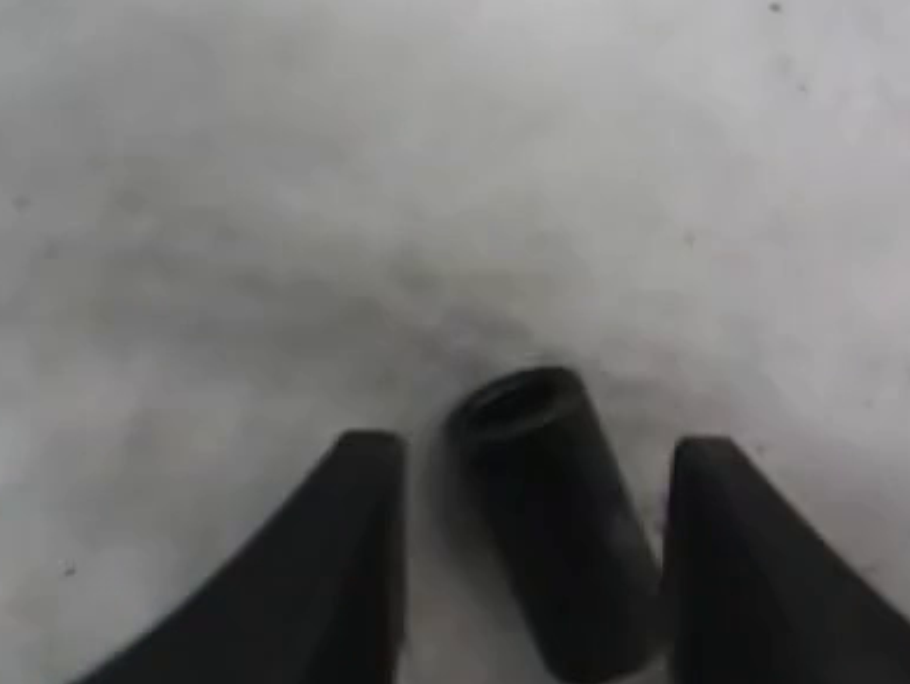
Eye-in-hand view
1. Teleop here, how wide is the dark sleeve @ (556, 521) so I can set the jaws in centimeters? Answer in a sentence.
The breadth of the dark sleeve @ (556, 521) is about 1.7 cm.
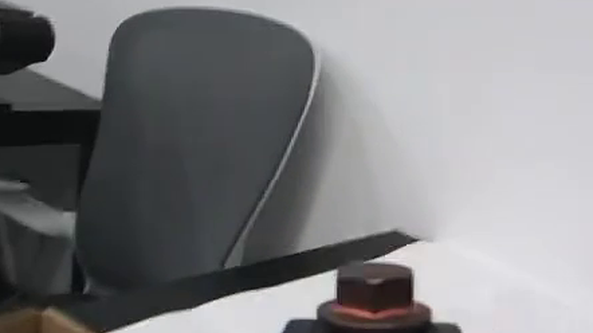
2. Teleop here, how wide is the bolt @ (373, 290) so I can set the jaws in centimeters? Answer in a sentence.
The breadth of the bolt @ (373, 290) is about 1.3 cm.
